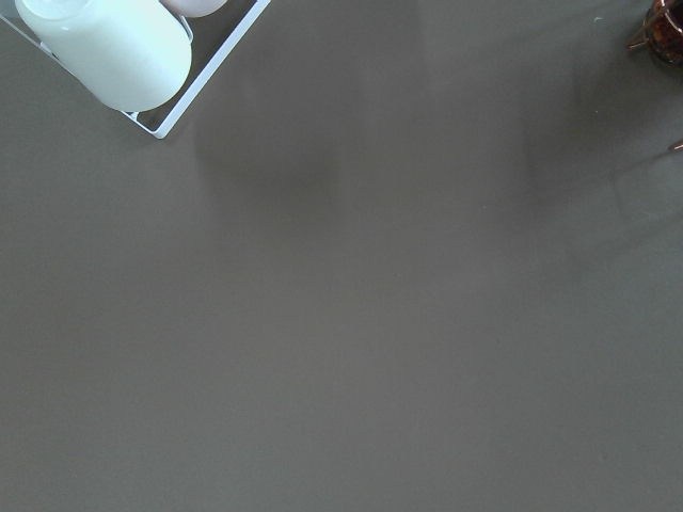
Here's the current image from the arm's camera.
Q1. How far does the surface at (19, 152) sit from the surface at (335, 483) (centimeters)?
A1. 37.7 centimeters.

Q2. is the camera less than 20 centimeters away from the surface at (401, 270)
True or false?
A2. False.

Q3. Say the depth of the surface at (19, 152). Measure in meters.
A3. 0.419 meters.

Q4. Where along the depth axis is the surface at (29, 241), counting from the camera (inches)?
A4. 16.2 inches.

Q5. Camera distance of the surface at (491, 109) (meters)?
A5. 0.398 meters.

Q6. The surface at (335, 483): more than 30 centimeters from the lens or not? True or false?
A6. True.

